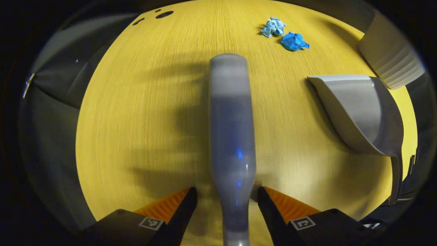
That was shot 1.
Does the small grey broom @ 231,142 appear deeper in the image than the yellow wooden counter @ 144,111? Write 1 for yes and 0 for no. 0
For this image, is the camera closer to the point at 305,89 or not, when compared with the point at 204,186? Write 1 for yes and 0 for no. 0
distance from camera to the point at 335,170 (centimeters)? 12.6 centimetres
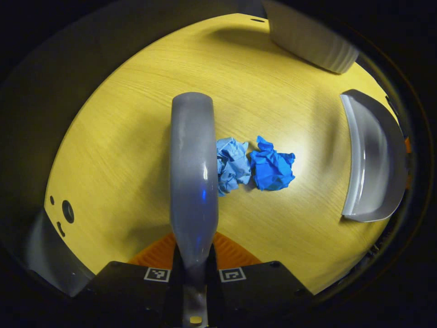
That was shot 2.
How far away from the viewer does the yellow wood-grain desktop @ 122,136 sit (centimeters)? 15.7 centimetres
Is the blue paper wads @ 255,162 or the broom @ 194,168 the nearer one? The broom
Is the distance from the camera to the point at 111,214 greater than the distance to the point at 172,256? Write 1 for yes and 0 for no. 1
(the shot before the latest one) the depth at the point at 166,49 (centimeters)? 19.2 centimetres
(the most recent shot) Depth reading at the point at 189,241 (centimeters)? 9.0 centimetres
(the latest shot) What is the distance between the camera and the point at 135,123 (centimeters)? 15.8 centimetres
